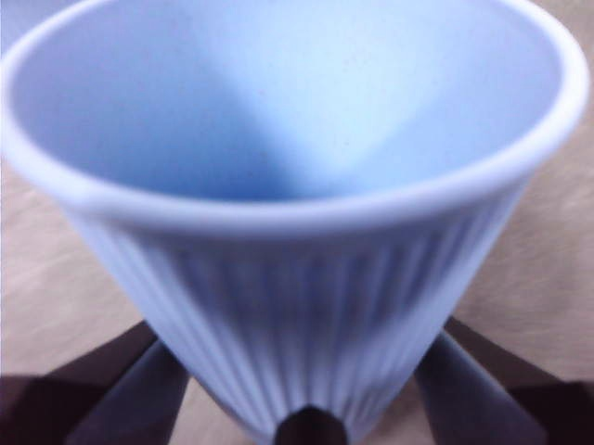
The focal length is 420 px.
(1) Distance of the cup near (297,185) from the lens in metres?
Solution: 0.122 metres
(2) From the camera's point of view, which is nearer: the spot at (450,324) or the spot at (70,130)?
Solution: the spot at (70,130)
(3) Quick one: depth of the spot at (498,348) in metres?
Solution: 0.084 metres
